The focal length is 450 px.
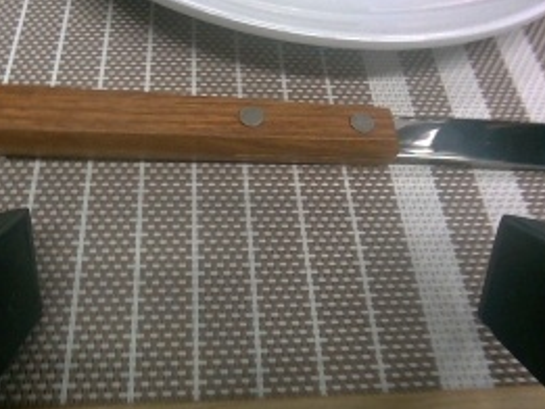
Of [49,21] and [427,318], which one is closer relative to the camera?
[427,318]

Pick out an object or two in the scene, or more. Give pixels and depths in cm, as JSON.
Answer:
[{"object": "knife", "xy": [193, 124], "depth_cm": 10.6}]

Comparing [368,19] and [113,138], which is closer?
[113,138]

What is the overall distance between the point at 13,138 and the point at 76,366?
0.175 feet

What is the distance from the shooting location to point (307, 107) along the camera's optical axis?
0.114 metres

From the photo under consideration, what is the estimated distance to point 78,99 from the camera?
0.102m

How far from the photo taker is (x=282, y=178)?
116 mm

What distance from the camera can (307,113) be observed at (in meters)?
0.113

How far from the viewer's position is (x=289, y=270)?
10.4 centimetres

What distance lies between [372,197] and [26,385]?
0.089 metres

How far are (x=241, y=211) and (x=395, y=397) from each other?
0.052m

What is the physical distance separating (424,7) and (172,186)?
101 millimetres

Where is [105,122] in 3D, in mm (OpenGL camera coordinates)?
(-39, 19, -101)

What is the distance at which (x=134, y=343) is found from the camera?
0.295 feet

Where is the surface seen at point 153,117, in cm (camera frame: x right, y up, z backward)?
(-2.8, 2.0, -10.4)

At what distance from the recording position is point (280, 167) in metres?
0.117

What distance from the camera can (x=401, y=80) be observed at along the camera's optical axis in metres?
0.139
